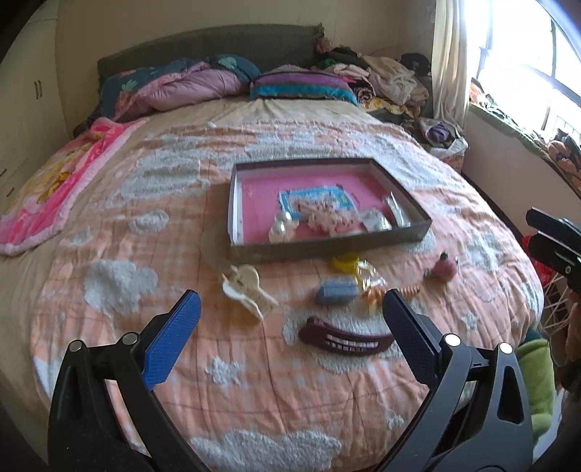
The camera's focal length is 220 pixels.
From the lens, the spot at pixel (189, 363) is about 18 cm away.
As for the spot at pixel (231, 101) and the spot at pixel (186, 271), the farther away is the spot at pixel (231, 101).
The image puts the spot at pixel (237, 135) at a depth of 61 cm.
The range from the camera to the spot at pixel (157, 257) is 28 cm.
